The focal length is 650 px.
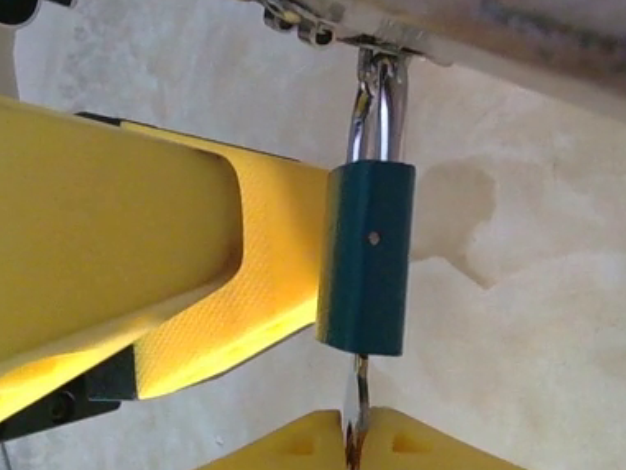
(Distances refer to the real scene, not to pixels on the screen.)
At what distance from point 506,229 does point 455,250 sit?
0.016 m

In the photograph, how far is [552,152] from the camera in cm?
13.1

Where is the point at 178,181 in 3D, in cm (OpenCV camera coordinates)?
(-1.5, -0.6, 7.4)

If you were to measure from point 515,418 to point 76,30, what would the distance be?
471 mm

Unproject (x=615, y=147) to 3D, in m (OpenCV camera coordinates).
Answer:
(0.058, -0.017, 0.119)

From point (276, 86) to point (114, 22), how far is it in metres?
0.231

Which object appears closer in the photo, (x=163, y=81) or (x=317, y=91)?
(x=317, y=91)

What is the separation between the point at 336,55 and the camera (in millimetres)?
200

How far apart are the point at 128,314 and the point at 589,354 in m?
0.088

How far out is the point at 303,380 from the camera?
0.653ft

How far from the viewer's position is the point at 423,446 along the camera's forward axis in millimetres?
79

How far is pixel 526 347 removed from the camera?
0.133 meters

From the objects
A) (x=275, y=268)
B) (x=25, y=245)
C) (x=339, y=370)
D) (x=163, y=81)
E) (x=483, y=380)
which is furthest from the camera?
(x=163, y=81)

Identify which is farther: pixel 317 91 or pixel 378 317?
pixel 317 91

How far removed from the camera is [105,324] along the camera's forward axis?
71 mm

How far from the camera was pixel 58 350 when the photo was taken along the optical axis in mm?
72

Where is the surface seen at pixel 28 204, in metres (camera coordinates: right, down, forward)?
(-0.030, -0.003, 0.070)

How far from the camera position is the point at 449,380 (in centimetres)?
15.0

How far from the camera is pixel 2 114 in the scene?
0.071 m

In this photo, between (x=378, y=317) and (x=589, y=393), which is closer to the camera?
(x=378, y=317)

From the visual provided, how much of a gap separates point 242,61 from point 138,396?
0.518 feet

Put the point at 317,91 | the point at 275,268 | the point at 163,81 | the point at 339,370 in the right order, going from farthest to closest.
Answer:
the point at 163,81, the point at 317,91, the point at 339,370, the point at 275,268

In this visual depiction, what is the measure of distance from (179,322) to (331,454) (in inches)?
2.09
